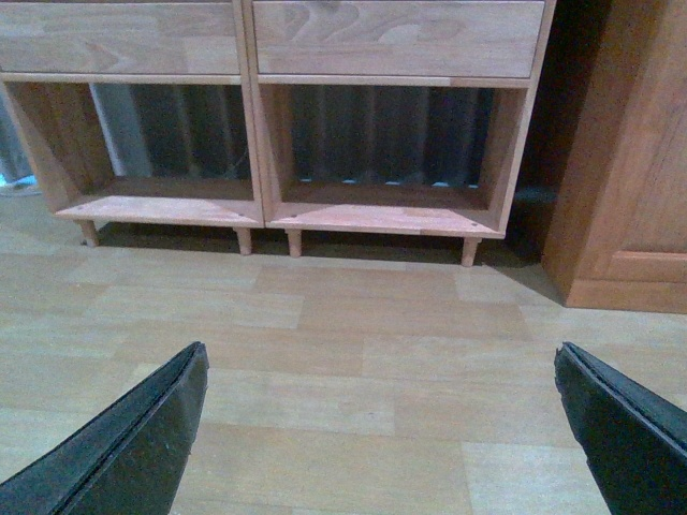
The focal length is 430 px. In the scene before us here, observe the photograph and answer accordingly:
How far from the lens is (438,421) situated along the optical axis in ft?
2.321

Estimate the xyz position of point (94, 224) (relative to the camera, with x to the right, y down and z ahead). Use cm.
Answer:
(-76.2, -11.4, 130.4)

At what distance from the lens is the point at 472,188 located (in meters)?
1.247

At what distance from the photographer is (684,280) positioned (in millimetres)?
919

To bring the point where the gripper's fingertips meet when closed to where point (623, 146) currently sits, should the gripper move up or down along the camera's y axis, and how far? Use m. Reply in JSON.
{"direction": "up", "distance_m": 0.237}

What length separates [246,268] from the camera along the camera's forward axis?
3.646ft

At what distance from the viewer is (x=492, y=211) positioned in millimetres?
1089

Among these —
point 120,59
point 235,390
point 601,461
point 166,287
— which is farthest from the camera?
point 166,287

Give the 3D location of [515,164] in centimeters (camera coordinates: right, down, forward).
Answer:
(38.2, -21.5, 94.2)

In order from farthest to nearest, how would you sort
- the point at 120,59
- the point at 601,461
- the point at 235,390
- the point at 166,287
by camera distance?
the point at 166,287, the point at 120,59, the point at 235,390, the point at 601,461

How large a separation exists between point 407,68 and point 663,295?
2.472 feet

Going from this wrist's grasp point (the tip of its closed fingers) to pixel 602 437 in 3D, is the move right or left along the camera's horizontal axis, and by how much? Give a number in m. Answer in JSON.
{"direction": "right", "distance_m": 0.044}

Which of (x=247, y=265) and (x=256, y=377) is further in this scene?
(x=247, y=265)

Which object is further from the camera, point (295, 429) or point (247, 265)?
point (247, 265)

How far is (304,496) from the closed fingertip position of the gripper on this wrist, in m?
0.588

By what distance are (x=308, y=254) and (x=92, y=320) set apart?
21.02 inches

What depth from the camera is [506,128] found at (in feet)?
3.171

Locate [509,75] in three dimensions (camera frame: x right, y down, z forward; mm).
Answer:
(326, -365, 832)

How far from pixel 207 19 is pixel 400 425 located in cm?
84.2

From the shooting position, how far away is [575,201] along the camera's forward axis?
3.031ft

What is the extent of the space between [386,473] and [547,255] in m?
0.702

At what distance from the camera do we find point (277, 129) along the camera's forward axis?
3.557 ft

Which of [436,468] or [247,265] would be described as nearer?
[436,468]

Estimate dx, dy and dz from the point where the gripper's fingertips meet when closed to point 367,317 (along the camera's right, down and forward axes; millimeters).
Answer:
(46, 99, 842)

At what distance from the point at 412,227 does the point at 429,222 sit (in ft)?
0.174

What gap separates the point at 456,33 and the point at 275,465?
0.820 meters

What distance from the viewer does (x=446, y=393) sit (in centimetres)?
75.9
